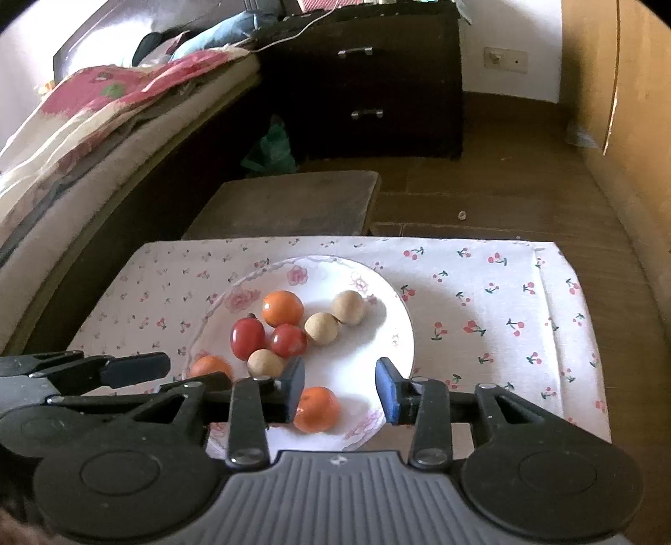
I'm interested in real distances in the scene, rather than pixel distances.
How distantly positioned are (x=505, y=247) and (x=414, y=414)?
0.242 meters

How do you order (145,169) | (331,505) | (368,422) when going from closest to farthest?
(331,505) → (368,422) → (145,169)

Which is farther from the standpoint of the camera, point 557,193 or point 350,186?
point 557,193

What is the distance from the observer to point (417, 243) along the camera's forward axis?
29.8 centimetres

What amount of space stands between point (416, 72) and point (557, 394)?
0.832 meters

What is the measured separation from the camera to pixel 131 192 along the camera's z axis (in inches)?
17.41

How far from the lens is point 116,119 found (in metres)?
0.382

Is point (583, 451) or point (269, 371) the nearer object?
point (583, 451)

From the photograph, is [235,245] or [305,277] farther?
[235,245]

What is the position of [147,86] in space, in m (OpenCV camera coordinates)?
(-0.377, -0.405, 0.433)

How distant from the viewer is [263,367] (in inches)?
8.98

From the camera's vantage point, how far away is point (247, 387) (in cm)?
8.9

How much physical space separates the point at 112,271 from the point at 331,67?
0.755m

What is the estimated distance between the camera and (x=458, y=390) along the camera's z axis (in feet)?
0.695

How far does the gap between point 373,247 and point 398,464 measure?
0.266m

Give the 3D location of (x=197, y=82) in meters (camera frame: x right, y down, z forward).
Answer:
(-0.322, -0.478, 0.543)

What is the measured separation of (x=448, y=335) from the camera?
24.2 cm

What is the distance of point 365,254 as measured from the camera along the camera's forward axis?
0.997 feet

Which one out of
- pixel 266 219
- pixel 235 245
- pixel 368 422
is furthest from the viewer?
pixel 266 219

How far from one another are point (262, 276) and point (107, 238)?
32.9 cm

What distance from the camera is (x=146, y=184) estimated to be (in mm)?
468

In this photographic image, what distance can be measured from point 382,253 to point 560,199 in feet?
2.410

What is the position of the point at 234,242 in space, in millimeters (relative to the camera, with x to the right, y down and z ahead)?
(-130, -61, 375)
